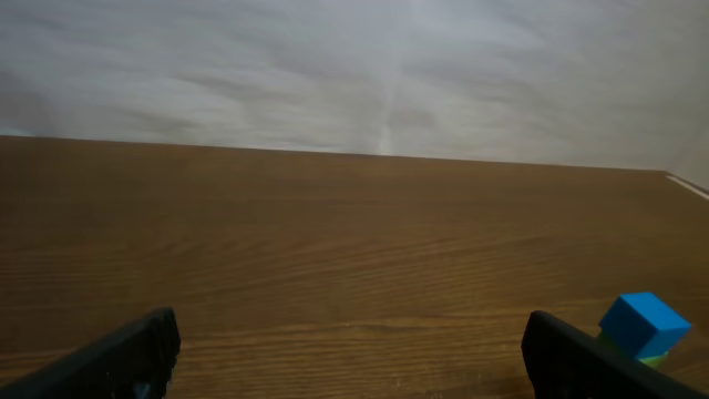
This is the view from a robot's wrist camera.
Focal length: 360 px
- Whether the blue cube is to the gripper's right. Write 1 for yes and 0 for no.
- 1
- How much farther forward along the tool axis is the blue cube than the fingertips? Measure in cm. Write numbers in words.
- Eleven centimetres.
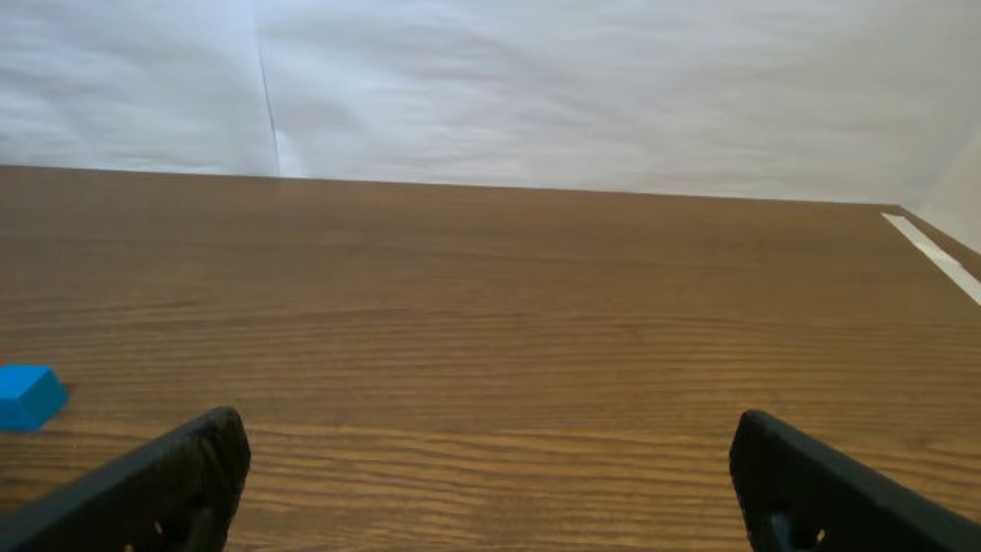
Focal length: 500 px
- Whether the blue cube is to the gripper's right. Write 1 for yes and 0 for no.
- 0
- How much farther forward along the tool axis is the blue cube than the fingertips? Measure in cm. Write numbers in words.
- Fifteen centimetres.
